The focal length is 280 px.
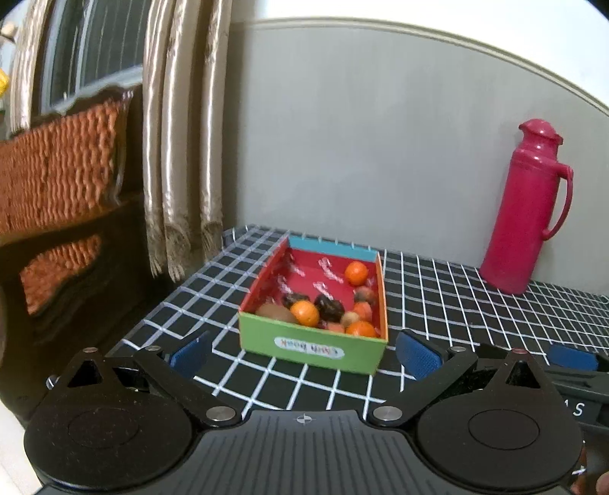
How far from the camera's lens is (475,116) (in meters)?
0.492

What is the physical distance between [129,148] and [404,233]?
749 millimetres

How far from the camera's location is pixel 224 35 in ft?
1.597

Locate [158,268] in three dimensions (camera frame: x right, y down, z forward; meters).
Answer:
(-0.382, 0.016, 0.673)

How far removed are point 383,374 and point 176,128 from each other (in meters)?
0.623

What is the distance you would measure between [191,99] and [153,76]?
114 mm

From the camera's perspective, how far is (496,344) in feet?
1.177

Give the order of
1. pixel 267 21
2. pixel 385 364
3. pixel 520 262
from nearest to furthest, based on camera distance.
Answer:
pixel 385 364
pixel 520 262
pixel 267 21

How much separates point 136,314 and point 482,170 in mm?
990

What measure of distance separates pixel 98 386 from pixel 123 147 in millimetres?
771

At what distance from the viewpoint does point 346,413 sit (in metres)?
0.061

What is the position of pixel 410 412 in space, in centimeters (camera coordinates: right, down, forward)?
(2.6, 3.7, 5.9)

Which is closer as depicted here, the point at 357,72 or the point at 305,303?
the point at 305,303

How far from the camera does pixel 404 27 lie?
44.9 centimetres

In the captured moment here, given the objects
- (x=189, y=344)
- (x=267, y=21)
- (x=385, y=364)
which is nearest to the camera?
(x=189, y=344)

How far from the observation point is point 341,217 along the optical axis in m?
0.683

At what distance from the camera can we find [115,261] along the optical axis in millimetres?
664

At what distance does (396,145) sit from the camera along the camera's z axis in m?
0.578

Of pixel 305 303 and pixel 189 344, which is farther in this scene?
pixel 305 303

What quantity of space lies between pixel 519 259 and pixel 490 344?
24.1cm

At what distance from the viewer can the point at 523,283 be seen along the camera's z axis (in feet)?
1.607

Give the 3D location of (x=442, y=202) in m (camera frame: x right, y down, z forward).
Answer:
(0.323, -0.140, 0.596)

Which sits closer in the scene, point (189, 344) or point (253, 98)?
point (189, 344)
